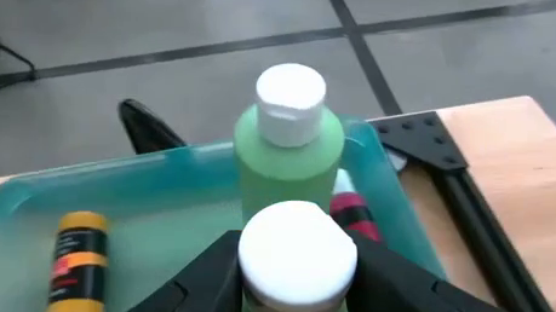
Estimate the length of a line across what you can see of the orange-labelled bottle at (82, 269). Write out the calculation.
Actual size ~ 3.5 cm
Opposite edges: (52, 268), (106, 271)
Size in the image = sqrt((106 - 52)**2 + (271 - 268)**2) = 54 px
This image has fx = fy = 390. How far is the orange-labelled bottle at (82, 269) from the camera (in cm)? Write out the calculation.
Depth = focal length * actual size / size in the image = 390 * 3.5 / 54 = 25.3 cm
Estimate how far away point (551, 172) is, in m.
0.329
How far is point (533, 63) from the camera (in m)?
1.728
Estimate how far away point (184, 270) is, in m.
0.079
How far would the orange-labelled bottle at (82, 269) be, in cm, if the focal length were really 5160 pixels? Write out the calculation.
Depth = focal length * actual size / size in the image = 5160 * 3.5 / 54 = 334.4 cm
